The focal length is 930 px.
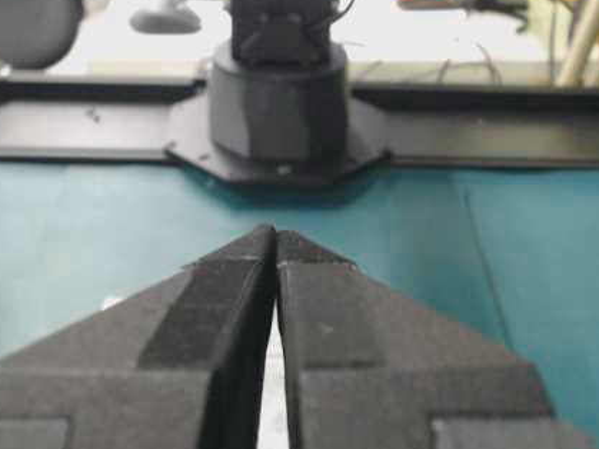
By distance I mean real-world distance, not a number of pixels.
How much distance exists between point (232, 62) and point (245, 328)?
0.670m

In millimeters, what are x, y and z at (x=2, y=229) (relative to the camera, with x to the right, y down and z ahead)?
(-226, 4, 706)

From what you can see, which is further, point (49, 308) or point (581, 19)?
point (581, 19)

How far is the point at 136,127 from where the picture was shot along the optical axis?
86.9 centimetres

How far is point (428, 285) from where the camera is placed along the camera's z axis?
66.0cm

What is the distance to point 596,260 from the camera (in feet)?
2.274

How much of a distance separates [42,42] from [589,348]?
1.302 metres

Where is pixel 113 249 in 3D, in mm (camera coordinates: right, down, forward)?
(-138, 19, 687)

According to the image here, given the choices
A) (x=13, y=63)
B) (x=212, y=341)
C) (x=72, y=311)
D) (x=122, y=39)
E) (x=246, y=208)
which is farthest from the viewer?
(x=13, y=63)

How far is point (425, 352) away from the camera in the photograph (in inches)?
3.53

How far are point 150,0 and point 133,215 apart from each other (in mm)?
604

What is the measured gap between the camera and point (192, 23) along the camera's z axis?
1185 millimetres

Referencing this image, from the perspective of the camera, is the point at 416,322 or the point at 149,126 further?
the point at 149,126

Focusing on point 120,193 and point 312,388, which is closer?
point 312,388

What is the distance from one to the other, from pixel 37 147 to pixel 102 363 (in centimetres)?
74.7

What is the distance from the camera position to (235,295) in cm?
11.6

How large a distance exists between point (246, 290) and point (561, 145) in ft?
2.562

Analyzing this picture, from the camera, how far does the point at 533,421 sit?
0.256ft

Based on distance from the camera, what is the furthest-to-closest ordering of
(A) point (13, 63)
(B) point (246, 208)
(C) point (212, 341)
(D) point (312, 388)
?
(A) point (13, 63) > (B) point (246, 208) > (C) point (212, 341) > (D) point (312, 388)

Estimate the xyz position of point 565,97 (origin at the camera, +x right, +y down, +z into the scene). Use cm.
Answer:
(26.3, -12.5, 92.0)

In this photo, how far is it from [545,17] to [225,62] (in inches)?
24.29

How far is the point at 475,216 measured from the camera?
2.438 ft

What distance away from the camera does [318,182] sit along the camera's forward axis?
755 mm
